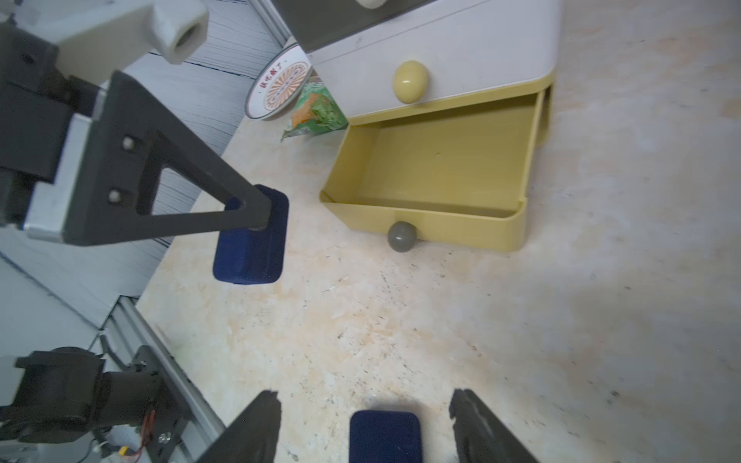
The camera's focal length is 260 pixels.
Q: Euclidean distance to the gripper's fingertips: which is larger, that of the grey knob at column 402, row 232 or that of the green snack packet? Name the object.
A: The green snack packet.
Q: is the pulled-out yellow plastic drawer at column 436, row 171 too far away for the fingertips if they can only reach 60 cm? True or false?
A: False.
